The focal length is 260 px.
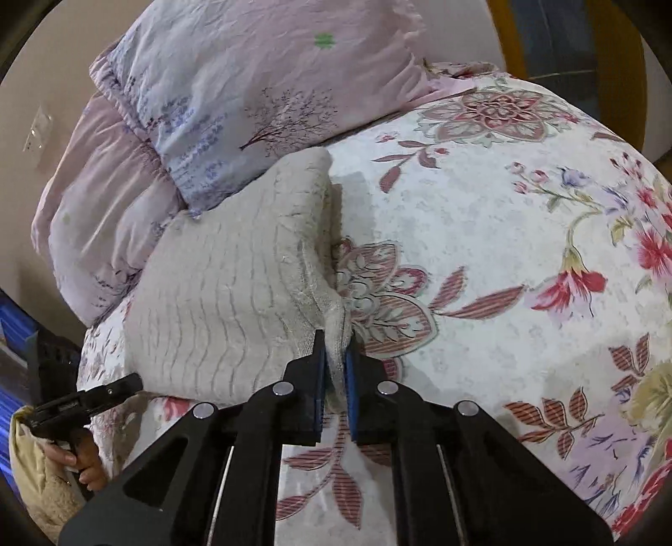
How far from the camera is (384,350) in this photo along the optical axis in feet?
0.419

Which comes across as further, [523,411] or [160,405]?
[160,405]

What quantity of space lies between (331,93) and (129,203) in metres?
0.348

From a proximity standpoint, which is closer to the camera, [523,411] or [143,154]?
[523,411]

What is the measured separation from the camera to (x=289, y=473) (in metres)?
0.109

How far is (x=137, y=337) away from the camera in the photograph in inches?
7.58

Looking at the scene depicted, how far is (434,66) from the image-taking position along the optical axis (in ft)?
0.973

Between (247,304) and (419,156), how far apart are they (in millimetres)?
192

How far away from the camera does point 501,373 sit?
9.4 centimetres

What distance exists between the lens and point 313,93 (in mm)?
245

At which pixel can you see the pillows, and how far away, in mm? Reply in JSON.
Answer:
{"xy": [252, 84], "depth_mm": 230}

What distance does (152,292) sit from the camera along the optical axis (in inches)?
8.42

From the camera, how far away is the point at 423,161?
20.4 cm

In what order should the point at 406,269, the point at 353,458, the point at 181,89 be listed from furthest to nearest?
the point at 181,89 → the point at 406,269 → the point at 353,458

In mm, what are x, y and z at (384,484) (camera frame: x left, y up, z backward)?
(-23, -97, -88)

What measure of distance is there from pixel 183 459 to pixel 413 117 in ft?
1.137

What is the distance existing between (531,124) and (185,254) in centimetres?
37.5

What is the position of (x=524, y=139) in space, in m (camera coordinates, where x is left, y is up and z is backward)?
(-0.174, 0.123, -0.165)
